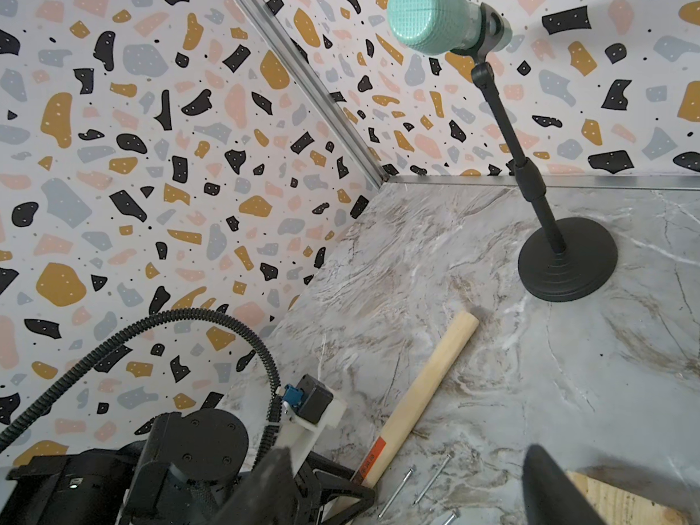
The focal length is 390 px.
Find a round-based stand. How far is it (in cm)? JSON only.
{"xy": [565, 275], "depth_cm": 44.7}
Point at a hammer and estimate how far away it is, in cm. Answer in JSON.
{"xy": [462, 330], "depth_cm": 48.4}
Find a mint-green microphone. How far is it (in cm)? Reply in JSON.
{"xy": [435, 20], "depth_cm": 24.0}
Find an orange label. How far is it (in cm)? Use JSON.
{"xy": [378, 445], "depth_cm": 43.8}
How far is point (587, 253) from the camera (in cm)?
45.0
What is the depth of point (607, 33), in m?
0.424
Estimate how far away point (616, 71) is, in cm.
44.8
